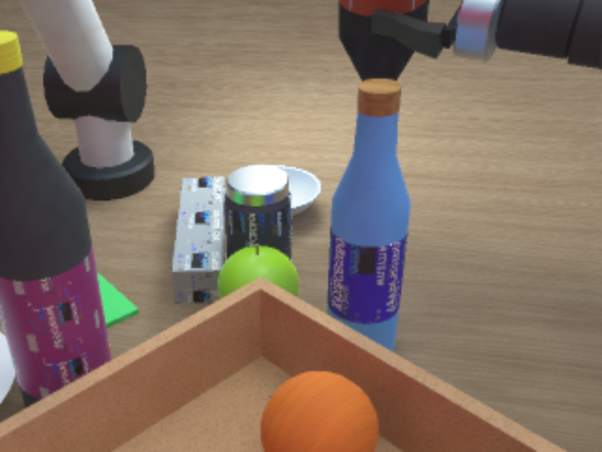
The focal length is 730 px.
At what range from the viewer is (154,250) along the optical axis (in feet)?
2.551

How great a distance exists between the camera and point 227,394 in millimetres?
586

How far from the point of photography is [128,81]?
2.719 ft

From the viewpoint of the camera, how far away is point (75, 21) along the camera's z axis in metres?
0.731

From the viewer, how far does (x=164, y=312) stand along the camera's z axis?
68.4 cm

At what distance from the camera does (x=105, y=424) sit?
513 millimetres

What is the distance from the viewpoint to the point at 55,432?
0.478 m

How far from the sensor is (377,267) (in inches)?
22.97

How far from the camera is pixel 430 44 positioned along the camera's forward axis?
1.959 feet
